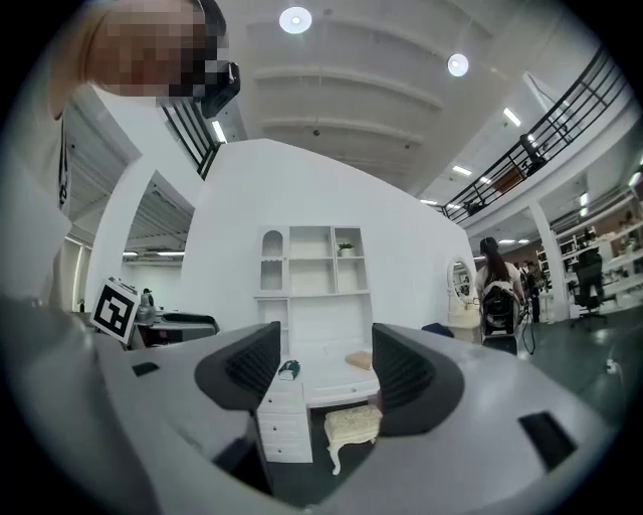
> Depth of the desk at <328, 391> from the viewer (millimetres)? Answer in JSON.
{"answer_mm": 714}
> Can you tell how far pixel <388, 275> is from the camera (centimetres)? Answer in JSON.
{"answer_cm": 163.2}
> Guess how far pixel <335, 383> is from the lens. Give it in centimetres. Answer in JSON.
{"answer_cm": 75.2}
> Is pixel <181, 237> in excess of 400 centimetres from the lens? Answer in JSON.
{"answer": false}
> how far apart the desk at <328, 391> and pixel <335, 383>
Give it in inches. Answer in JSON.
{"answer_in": 2.5}
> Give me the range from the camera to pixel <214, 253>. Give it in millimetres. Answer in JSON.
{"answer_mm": 1535}
